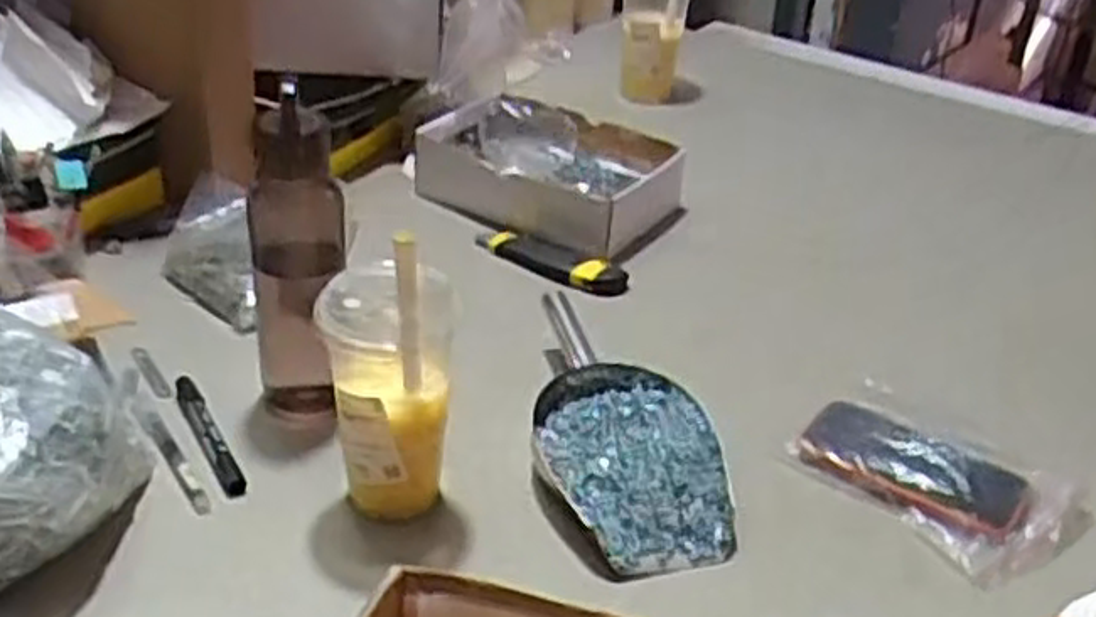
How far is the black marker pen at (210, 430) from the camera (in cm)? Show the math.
Edge pixels: (178, 377), (240, 497)
Real span across the line of sight ≈ 9.9 cm
Apparent span = √((240 − 178)² + (497 − 377)²) = 135 px
Focal length ≈ 1140 px
Distance from the camera = focal length × real span / apparent span = 1140 × 9.9 / 135 = 83.6 cm
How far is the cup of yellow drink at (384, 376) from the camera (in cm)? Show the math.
Edge pixels: (376, 260), (426, 511)
Real span across the line of sight ≈ 16.8 cm
Apparent span = √((426 − 376)² + (511 − 260)²) = 256 px
Distance from the camera = focal length × real span / apparent span = 1140 × 16.8 / 256 = 74.8 cm
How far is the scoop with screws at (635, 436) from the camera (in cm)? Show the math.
Edge pixels: (542, 297), (735, 552)
Real span across the line of sight ≈ 23.8 cm
Apparent span = √((735 − 542)² + (552 − 297)²) = 320 px
Distance from the camera = focal length × real span / apparent span = 1140 × 23.8 / 320 = 84.8 cm
